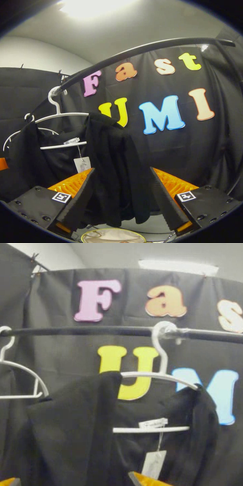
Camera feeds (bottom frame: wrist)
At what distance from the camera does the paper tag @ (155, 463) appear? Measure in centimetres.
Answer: Roughly 37.2 centimetres.
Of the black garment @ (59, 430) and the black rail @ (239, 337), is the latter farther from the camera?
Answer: Yes.
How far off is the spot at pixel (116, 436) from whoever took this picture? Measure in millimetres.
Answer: Roughly 336 millimetres.
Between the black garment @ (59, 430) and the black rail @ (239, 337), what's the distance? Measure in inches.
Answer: Roughly 13.2 inches.
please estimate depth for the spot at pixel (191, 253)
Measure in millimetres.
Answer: Roughly 2517 millimetres.
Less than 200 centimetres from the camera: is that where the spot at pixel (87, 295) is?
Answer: Yes.
